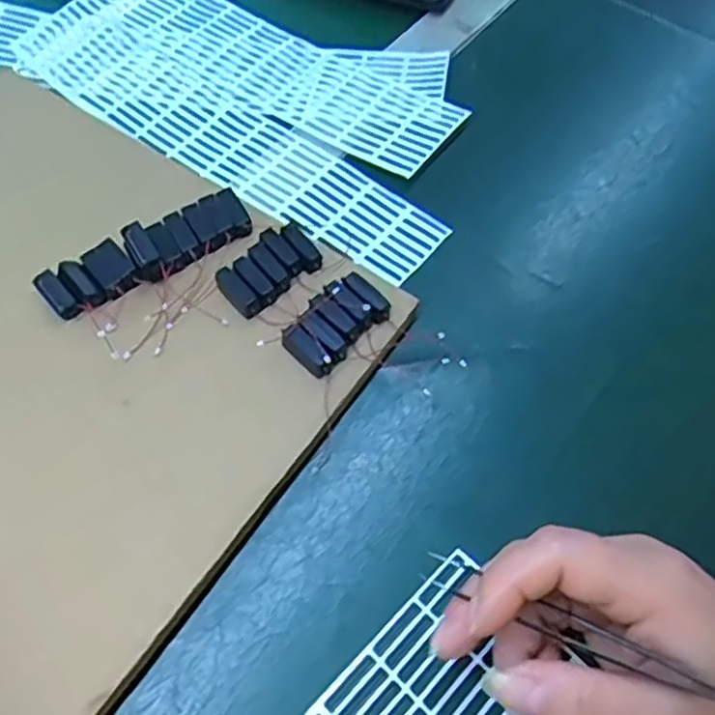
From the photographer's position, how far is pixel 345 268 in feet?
1.201

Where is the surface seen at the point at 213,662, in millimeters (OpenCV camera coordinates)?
(-59, 124, 287)

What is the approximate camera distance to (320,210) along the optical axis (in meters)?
0.406

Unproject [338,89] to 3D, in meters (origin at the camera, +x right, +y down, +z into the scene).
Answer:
(-0.012, -0.175, 0.458)

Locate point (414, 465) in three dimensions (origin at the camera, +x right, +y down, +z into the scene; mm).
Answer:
(27, 50, 327)

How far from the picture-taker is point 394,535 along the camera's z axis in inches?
12.29

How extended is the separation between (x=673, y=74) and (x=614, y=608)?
398 millimetres

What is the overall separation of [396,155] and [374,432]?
0.584ft

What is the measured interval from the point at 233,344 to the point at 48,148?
268 millimetres

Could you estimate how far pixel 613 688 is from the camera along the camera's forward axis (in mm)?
221

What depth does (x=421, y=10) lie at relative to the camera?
502 mm

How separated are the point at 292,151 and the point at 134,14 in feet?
0.584

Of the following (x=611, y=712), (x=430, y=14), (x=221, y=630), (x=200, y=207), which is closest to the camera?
(x=611, y=712)

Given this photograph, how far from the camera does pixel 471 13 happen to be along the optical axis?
502 mm

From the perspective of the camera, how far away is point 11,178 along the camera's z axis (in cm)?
50.9

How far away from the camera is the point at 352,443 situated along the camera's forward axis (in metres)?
0.335

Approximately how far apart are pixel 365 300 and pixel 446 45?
0.763 ft

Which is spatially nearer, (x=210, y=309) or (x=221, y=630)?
(x=221, y=630)

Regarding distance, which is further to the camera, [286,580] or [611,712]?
[286,580]

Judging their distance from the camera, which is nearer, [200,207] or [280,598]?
[280,598]

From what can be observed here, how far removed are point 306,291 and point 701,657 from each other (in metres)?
0.230

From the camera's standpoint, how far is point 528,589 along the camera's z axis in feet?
0.751

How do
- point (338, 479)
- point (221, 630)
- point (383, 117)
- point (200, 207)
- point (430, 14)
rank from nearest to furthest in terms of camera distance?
point (221, 630) < point (338, 479) < point (200, 207) < point (383, 117) < point (430, 14)
